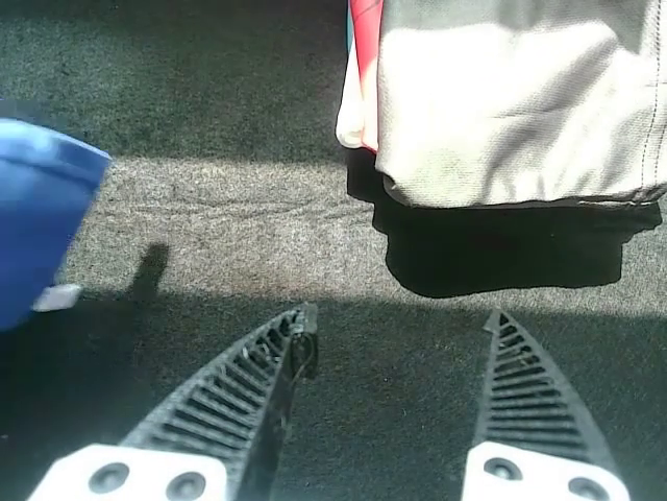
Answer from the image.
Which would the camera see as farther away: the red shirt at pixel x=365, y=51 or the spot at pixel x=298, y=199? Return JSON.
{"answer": "spot at pixel x=298, y=199"}

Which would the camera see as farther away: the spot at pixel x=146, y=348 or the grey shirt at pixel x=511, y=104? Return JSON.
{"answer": "spot at pixel x=146, y=348"}

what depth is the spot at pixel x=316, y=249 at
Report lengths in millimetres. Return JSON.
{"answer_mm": 290}

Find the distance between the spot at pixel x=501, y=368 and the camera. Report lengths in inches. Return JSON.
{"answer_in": 4.1}

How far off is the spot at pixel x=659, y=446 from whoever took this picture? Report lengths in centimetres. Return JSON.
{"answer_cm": 27.8}

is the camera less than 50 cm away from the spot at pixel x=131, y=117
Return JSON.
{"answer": true}

